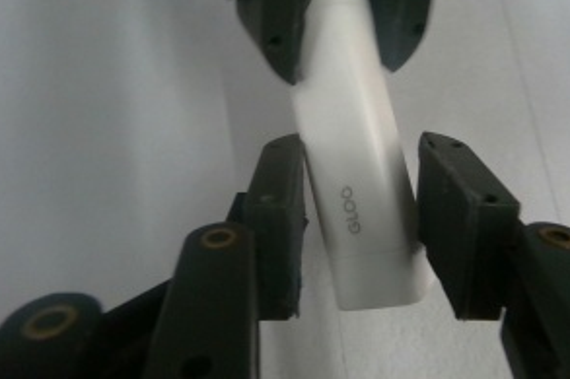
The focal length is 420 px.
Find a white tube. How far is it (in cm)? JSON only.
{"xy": [362, 195], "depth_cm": 9.1}
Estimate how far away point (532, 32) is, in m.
0.18
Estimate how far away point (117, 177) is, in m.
0.12
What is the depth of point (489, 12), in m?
0.18
